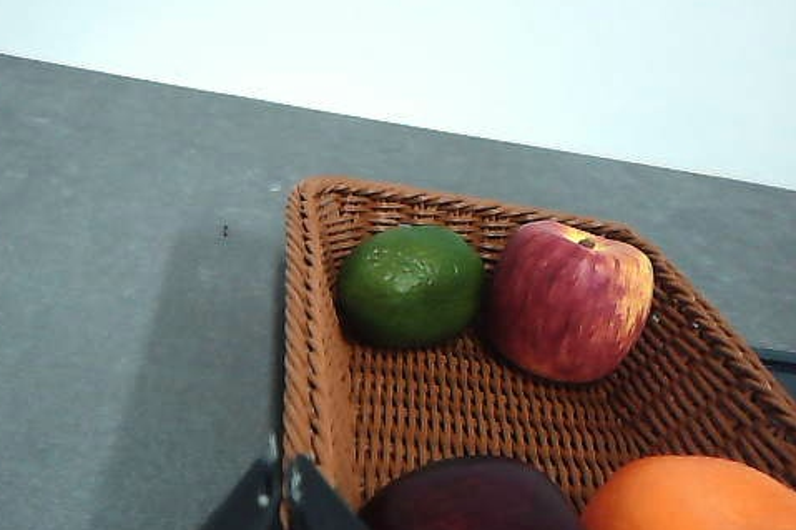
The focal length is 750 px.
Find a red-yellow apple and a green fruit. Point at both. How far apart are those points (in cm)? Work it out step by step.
Red-yellow apple: at (572, 289), depth ≈ 33.1 cm
Green fruit: at (409, 283), depth ≈ 33.7 cm
Difference in the image plane ≈ 7.0 cm
Depth difference = 33.7 − 33.1 = 0.6 cm
Distance = √(difference in the image plane² + depth difference²) = √(7.0² + 0.6²) = 7.0 cm
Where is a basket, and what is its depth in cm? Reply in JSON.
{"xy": [373, 414], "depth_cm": 32.4}
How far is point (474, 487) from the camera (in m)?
0.209
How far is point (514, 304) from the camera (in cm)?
34.8
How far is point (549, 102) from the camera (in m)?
0.719
